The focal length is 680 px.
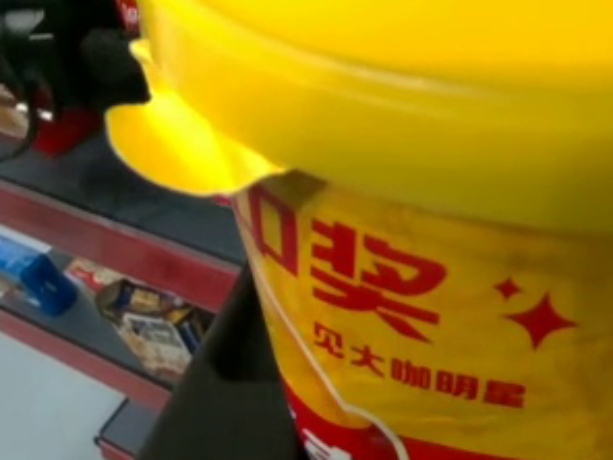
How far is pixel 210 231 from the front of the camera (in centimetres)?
54.2

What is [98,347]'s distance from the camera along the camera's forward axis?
999mm

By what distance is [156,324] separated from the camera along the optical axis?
2.697ft

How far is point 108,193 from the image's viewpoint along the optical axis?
60.6 centimetres

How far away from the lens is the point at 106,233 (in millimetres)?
588

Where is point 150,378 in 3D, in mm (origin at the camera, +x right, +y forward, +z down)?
(-199, 946, 192)

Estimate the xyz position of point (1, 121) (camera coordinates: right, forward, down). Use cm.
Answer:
(-26.9, 65.7, -9.9)

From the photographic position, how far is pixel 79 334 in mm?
1023

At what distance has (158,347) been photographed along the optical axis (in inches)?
34.18

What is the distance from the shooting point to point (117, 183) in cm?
61.0

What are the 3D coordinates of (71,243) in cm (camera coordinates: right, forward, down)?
(-19.9, 62.9, 1.0)

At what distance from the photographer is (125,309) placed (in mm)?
845
